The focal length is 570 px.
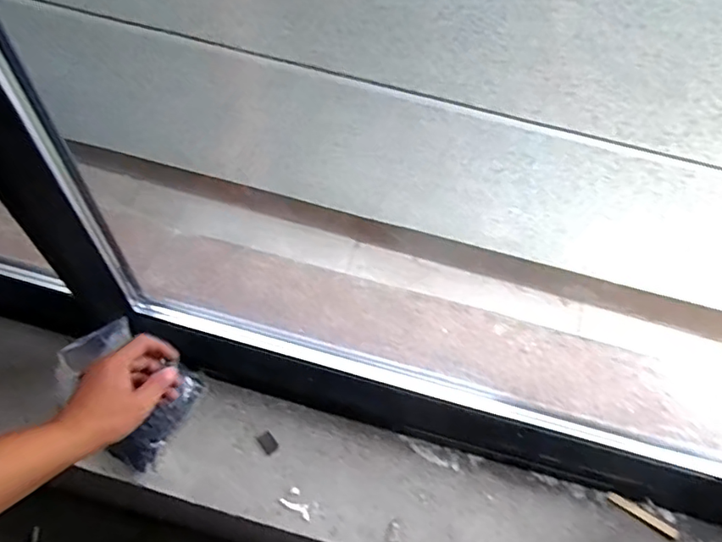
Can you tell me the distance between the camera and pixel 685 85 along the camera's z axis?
47.21 inches

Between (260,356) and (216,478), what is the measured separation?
19.5 centimetres

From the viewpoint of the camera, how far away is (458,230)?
179.0 centimetres

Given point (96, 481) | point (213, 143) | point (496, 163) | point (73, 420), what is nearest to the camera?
point (73, 420)

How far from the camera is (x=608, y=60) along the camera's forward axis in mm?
1204

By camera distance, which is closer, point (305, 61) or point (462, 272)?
point (305, 61)

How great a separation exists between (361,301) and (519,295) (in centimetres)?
104.6

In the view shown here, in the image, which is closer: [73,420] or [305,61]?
[73,420]

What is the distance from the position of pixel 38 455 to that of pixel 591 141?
1280 millimetres

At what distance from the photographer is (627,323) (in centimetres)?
186.0

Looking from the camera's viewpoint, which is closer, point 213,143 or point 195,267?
point 195,267

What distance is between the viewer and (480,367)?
99.9cm

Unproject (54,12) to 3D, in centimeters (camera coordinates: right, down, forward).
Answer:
(-78.0, -65.9, 146.1)

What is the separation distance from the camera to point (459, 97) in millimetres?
1370

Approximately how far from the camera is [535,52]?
1226 mm

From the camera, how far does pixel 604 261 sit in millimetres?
1730

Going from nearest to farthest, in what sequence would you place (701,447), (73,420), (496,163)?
1. (73,420)
2. (701,447)
3. (496,163)

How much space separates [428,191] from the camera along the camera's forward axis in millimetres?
1695

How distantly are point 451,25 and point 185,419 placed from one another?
3.095ft

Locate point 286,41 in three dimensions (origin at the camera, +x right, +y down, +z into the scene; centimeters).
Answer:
(-18.0, -55.2, 137.7)

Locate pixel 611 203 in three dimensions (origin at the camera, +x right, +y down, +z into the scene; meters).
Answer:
(0.668, -0.180, 1.532)

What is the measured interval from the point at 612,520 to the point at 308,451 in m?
0.481

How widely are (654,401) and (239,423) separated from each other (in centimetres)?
68.8
